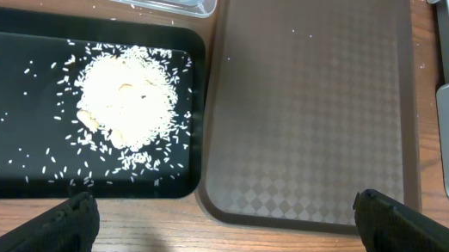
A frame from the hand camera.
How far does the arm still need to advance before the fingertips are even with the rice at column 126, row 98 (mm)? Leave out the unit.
215

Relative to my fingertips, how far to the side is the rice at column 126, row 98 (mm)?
111 to the left

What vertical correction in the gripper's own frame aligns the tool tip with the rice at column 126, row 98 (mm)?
57 down

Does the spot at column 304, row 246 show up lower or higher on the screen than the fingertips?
lower

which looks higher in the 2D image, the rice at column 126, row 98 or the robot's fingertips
the rice at column 126, row 98

